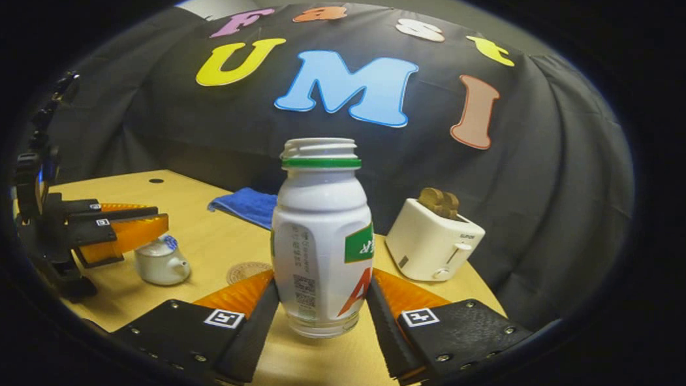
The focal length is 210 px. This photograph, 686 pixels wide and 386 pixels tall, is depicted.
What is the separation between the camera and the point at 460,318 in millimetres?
62

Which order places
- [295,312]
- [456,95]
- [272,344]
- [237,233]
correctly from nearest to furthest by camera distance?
1. [295,312]
2. [272,344]
3. [237,233]
4. [456,95]

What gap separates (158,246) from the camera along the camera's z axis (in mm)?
149

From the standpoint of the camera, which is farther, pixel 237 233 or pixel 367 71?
pixel 367 71

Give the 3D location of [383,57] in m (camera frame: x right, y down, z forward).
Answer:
(0.129, -0.438, 0.474)

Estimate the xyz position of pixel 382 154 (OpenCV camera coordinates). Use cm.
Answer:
(10.8, -11.6, 54.4)

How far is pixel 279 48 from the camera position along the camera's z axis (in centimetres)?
47.8

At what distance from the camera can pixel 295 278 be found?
0.308 ft

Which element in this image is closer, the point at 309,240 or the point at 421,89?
the point at 309,240

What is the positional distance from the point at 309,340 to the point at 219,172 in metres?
0.613

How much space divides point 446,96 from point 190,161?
2.713 ft

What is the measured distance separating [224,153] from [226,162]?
0.035m

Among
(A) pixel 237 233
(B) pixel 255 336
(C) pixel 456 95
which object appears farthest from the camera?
(C) pixel 456 95

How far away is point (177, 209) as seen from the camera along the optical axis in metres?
0.354

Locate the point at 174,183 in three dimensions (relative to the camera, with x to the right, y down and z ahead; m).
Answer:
(-0.506, -0.034, 0.480)

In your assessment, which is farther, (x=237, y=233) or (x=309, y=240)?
(x=237, y=233)

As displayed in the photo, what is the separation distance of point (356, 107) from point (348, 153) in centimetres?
49.5

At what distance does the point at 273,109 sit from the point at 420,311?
0.627 metres

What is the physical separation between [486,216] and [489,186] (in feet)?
0.334

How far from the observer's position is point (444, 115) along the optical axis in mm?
495

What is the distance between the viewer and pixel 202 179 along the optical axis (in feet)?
1.894

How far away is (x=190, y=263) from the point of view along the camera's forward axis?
22.0cm

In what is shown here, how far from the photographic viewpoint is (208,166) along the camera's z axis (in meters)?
0.573
